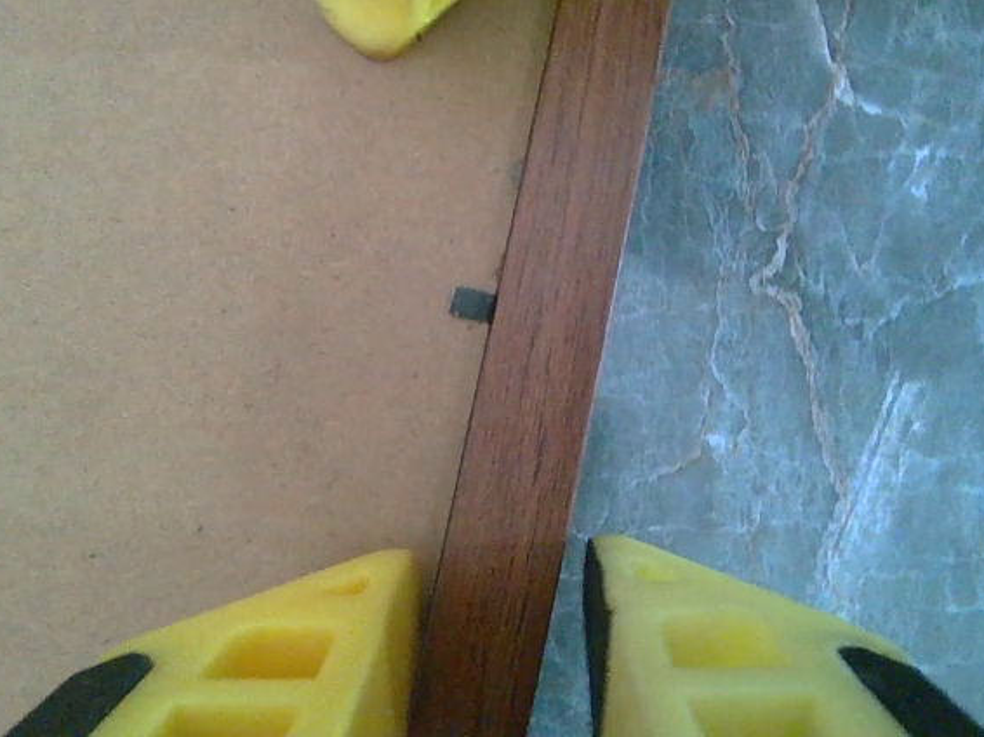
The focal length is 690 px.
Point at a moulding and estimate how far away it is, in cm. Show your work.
Position in the image: (567, 252)
Opposite edges: (498, 309), (604, 331)
Apparent span = √((604 - 498)² + (331 - 309)²) = 108 px
Physical span ≈ 1.7 cm
Distance from the camera = focal length × physical span / apparent span = 690 × 1.7 / 108 = 10.9 cm
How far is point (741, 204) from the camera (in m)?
0.14
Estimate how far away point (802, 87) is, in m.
0.15
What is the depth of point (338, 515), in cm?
12.2
